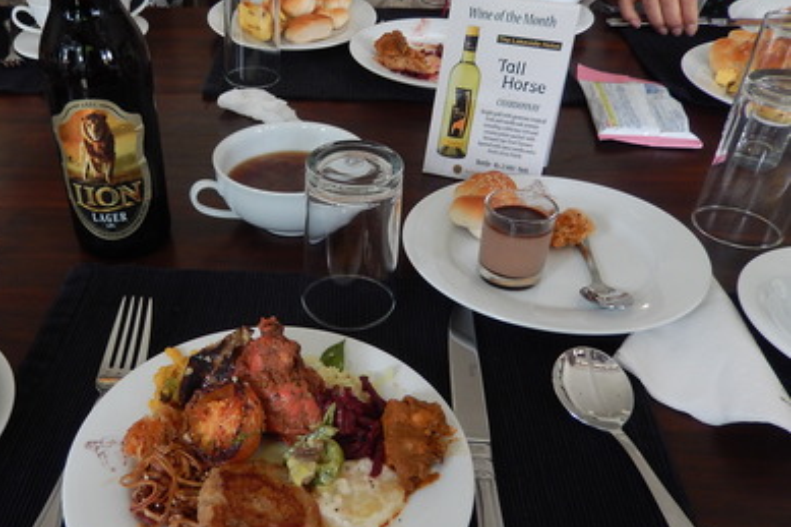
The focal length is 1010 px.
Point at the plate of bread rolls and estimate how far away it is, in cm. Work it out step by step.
Location: (558, 296)
Edge pixels: (403, 239), (708, 275)
Span in pixels = sqrt((708 - 403)^2 + (275 - 239)^2) = 307 px
True span ≈ 22.5 cm
Distance from the camera = focal length * true span / span in pixels = 1010 * 22.5 / 307 = 74.0 cm
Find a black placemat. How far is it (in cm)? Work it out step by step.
Location: (344, 78)
Edge pixels: (210, 74), (576, 82)
Span in pixels = sqrt((576 - 210)^2 + (82 - 74)^2) = 366 px
True span ≈ 37.5 cm
Distance from the camera = focal length * true span / span in pixels = 1010 * 37.5 / 366 = 103.5 cm
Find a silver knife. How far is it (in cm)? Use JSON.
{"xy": [487, 489], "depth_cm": 57.9}
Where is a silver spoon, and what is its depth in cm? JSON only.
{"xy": [611, 414], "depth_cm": 62.6}
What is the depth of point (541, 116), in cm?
81.9
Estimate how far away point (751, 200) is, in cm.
84.7
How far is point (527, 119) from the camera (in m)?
0.823
